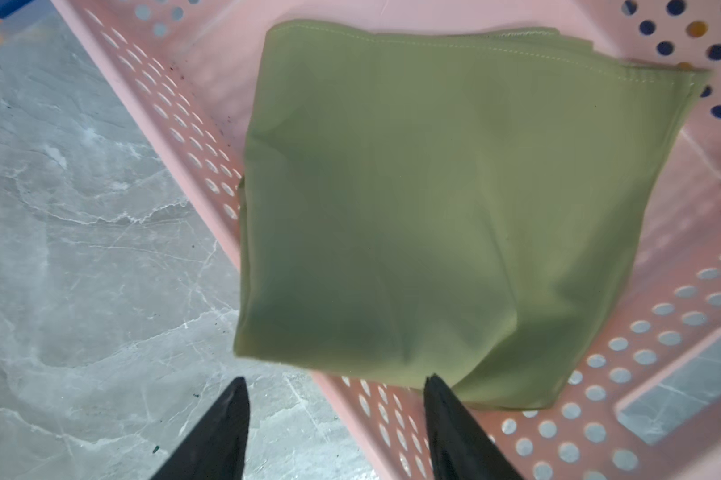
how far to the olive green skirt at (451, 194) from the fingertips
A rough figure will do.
5 inches

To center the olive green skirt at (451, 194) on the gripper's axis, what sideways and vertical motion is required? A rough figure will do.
3 inches to the right, 1 inch up

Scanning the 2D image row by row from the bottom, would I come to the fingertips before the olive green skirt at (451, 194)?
yes

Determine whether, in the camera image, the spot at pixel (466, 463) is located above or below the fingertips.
below

